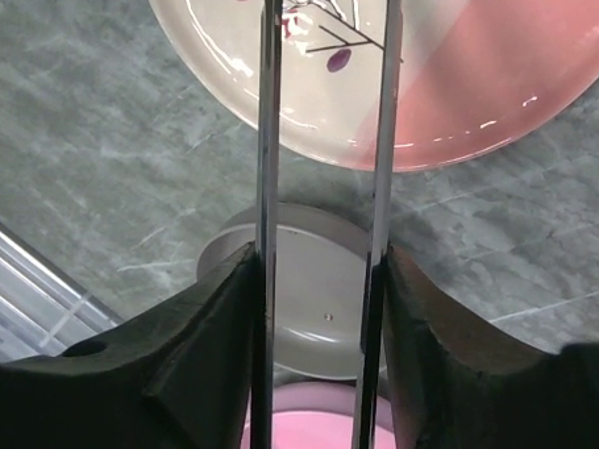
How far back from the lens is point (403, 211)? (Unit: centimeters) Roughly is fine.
Relative to the camera, point (403, 211) sits at a depth of 26 cm.
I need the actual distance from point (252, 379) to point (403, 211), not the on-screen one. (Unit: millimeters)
The distance from point (252, 379) to point (403, 211) is 150 mm.
